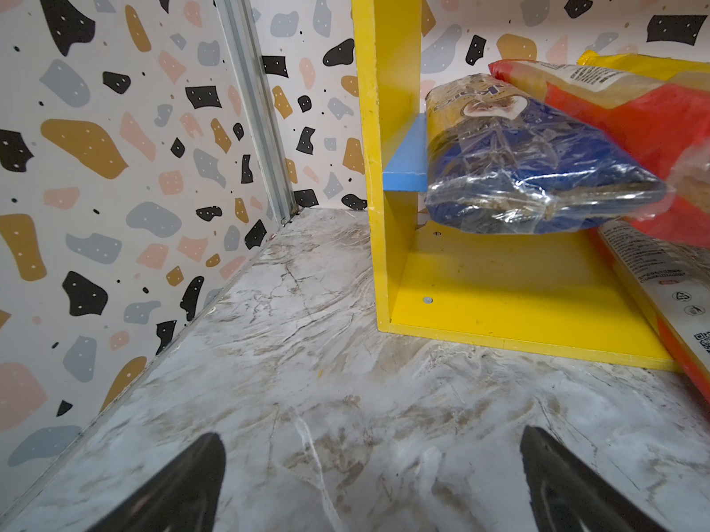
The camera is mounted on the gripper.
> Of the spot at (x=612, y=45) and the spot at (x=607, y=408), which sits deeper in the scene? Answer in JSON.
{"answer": "spot at (x=612, y=45)"}
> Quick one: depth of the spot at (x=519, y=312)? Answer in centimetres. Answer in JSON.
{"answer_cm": 26.4}
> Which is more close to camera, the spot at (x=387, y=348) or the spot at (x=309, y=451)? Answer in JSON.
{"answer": "spot at (x=309, y=451)"}
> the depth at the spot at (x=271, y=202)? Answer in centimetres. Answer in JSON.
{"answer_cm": 54.8}
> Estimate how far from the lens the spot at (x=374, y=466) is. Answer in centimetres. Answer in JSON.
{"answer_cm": 18.9}
